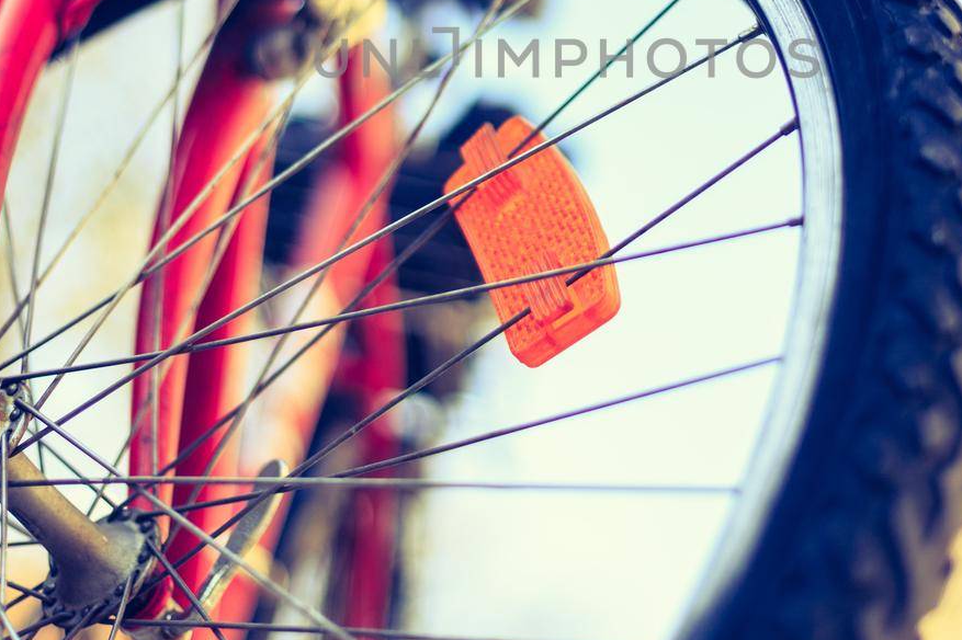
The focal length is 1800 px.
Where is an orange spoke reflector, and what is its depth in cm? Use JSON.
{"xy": [533, 239], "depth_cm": 54.6}
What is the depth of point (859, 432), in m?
0.43
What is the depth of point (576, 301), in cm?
53.1
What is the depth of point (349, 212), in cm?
84.5
